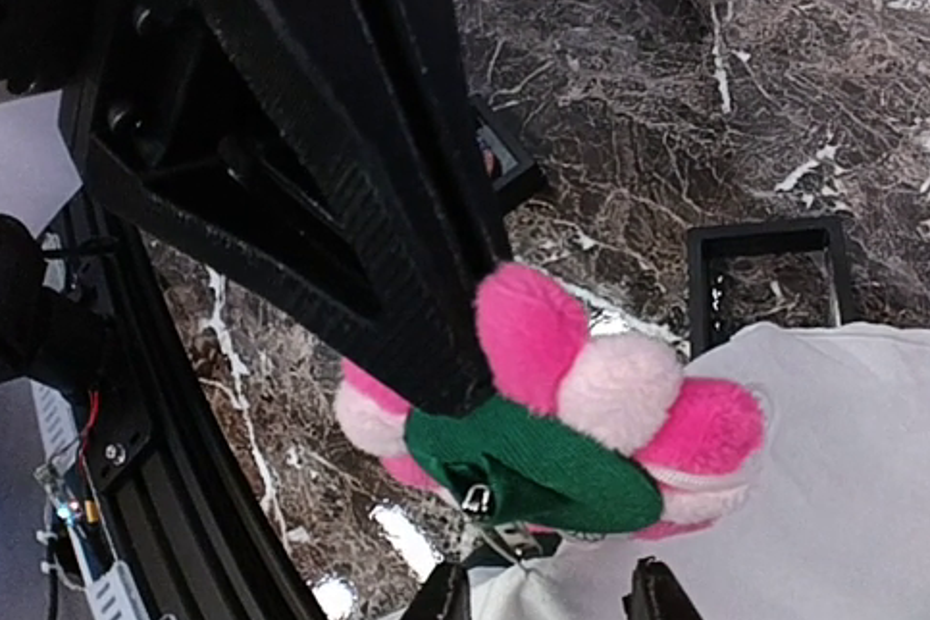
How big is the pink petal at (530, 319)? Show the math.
Physical size ≈ 1.5 cm
Edges: (498, 390), (549, 278)
Size in the image = sqrt((549 - 498)^2 + (390 - 278)^2) = 123 px
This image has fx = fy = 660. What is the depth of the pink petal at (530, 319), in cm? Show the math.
Distance = focal length * physical size / size in the image = 660 * 1.5 / 123 = 8.0 cm
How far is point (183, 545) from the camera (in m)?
0.305
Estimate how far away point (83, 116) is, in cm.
8.6
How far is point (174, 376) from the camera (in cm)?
36.5
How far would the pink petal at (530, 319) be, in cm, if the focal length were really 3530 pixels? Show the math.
Distance = focal length * physical size / size in the image = 3530 * 1.5 / 123 = 43.0 cm
